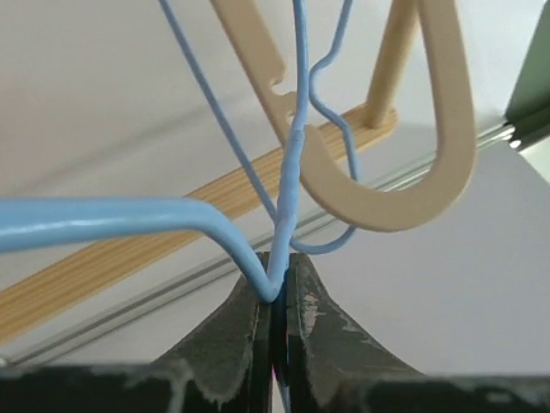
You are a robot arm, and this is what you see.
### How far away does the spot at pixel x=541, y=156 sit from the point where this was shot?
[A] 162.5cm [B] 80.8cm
A

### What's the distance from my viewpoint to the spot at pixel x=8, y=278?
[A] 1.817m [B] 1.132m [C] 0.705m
C

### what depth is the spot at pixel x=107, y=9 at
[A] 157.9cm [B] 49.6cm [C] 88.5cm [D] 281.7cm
B

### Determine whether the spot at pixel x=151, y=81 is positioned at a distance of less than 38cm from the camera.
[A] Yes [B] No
B

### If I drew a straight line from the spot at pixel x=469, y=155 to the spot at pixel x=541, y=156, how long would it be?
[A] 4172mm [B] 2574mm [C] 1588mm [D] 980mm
C

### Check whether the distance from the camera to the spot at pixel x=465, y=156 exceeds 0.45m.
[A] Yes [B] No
B

